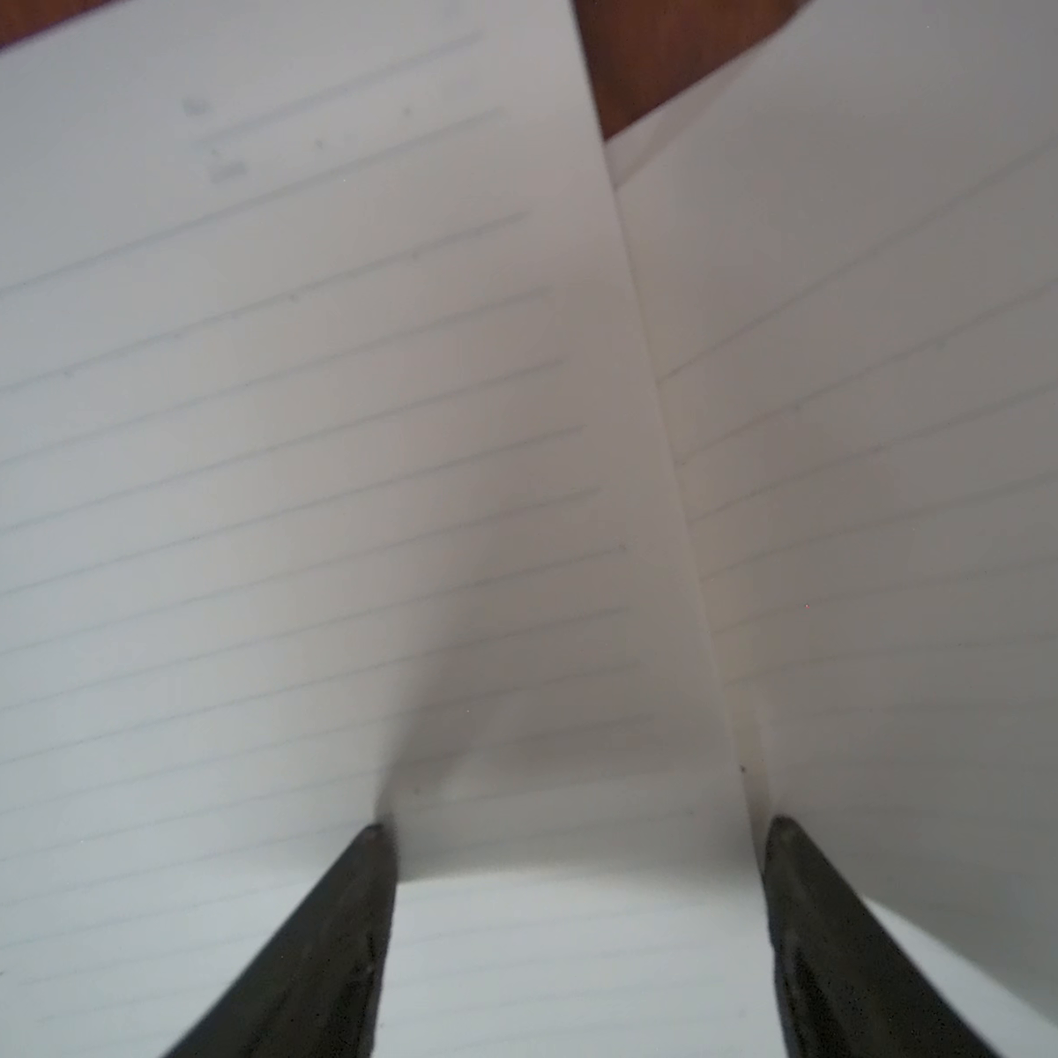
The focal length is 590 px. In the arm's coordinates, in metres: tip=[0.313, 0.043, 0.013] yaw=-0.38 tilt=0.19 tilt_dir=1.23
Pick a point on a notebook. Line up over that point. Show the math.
Notebook: pixel (291, 512)
Going straight down, the gripper lands at: (594, 846)
Gap right in the picture ~ -0.043 m
Gap up in the picture ~ 0.053 m
Picture right, in the arm's axes = (cos(yaw), sin(yaw)) = (cos(-0.38), sin(-0.38)) = (0.929, -0.371)
Picture up, in the arm's axes = (-sin(yaw), cos(yaw)) = (0.371, 0.929)
Move = gap right * picture right + gap up * picture up = -0.043 * (0.929, -0.371) + 0.053 * (0.371, 0.929) = (-0.020, 0.065) m
New position = tip + move = (0.313, 0.043) + (-0.020, 0.065) = (0.293, 0.108) m
Distance to move = sqrt((-0.020)**2 + 0.065**2) = 0.068 m
Already lined up (within 0.02 m)? 0.068 >= 0.02, so no
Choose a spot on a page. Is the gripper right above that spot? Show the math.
Page: pixel (1020, 358)
Going straight down, the gripper lands at: (594, 846)
Gap right in the picture ~ 0.053 m
Gap up in the picture ~ 0.074 m
Picture right, in the arm's axes = (cos(yaw), sin(yaw)) = (cos(-0.38), sin(-0.38)) = (0.929, -0.371)
Picture up, in the arm's axes = (-sin(yaw), cos(yaw)) = (0.371, 0.929)
Move = gap right * picture right + gap up * picture up = 0.053 * (0.929, -0.371) + 0.074 * (0.371, 0.929) = (0.077, 0.049) m
New position = tip + move = (0.313, 0.043) + (0.077, 0.049) = (0.390, 0.092) m
Distance to move = sqrt(0.077**2 + 0.049**2) = 0.091 m
Lined up (within 0.02 m)? 0.091 >= 0.02, so no
